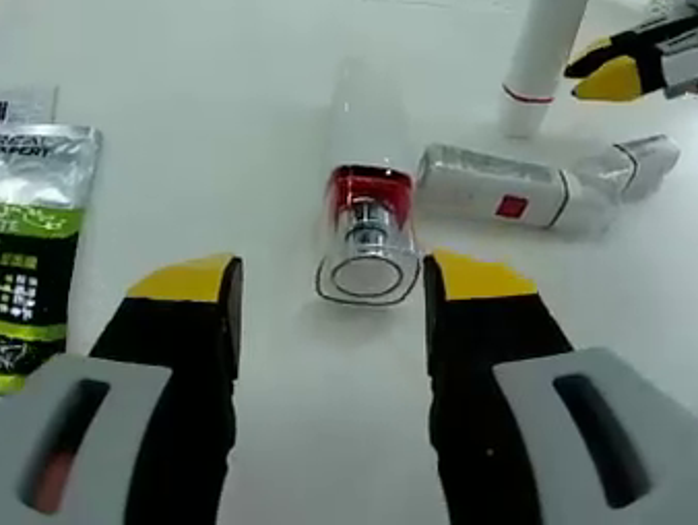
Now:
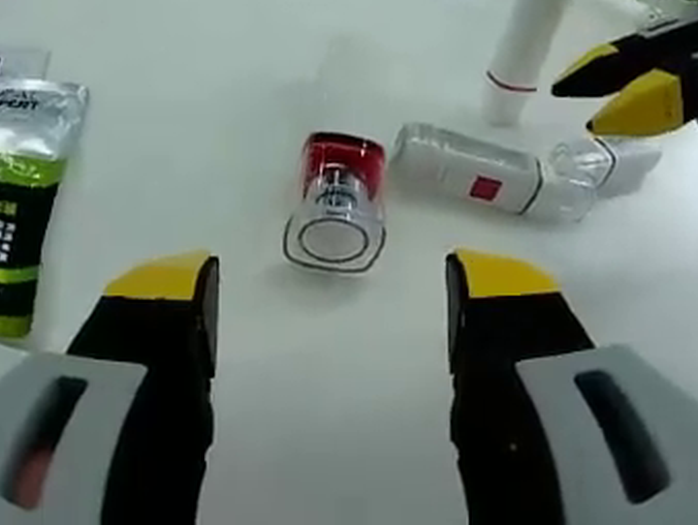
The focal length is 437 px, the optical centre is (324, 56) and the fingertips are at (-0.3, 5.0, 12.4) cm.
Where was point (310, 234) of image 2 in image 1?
[344, 272]
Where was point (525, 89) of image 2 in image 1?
[543, 101]
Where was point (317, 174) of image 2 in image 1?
[345, 209]
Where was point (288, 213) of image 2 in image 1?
[318, 251]
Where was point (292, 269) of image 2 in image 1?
[325, 306]
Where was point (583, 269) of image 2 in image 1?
[610, 278]
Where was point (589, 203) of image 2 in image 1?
[614, 210]
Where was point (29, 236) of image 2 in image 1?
[53, 291]
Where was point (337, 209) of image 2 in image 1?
[369, 246]
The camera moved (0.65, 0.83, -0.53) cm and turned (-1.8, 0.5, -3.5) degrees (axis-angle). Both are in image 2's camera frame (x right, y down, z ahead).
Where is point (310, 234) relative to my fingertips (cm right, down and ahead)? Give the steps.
Same point in image 1: (344, 272)
Lens distortion: too large to triangulate
Depth by eye ≈ 15.7 cm
Right of the camera ≈ -0.5 cm
Down from the camera ≈ 6.8 cm
Offset = (right, down, depth) − fingertips = (-0.5, 6.8, 15.7) − (-0.3, 5.0, 12.4) = (-0.2, 1.8, 3.3) cm
Between the fingers? no
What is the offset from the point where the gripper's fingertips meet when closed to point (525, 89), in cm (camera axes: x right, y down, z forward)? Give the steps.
Same point in image 1: (543, 101)
Lens distortion: too large to triangulate
Depth by eye ≈ 29.6 cm
Right of the camera ≈ 14.7 cm
Down from the camera ≈ 2.4 cm
Offset = (right, down, depth) − fingertips = (14.7, 2.4, 29.6) − (-0.3, 5.0, 12.4) = (15.0, -2.6, 17.2) cm
Between the fingers? no
